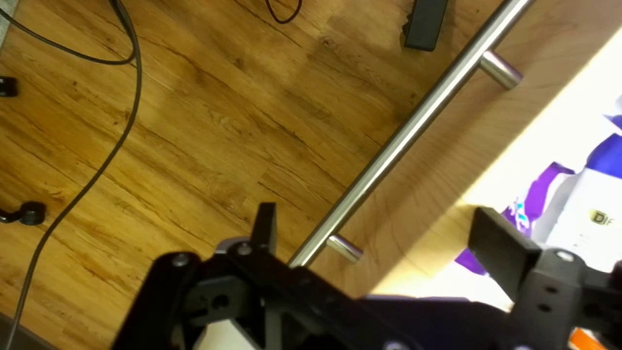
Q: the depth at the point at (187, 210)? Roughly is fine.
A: 109 cm.
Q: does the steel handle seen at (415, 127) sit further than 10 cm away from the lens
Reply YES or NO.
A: YES.
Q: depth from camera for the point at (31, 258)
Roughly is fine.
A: 119 cm.
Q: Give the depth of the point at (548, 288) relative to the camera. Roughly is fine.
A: 9 cm.
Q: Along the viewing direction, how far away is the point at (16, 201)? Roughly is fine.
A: 113 cm.
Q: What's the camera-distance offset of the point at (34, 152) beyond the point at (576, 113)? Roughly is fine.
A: 93 cm.
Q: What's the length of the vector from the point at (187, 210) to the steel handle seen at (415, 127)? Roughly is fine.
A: 101 cm.
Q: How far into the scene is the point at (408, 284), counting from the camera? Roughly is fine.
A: 17 cm.
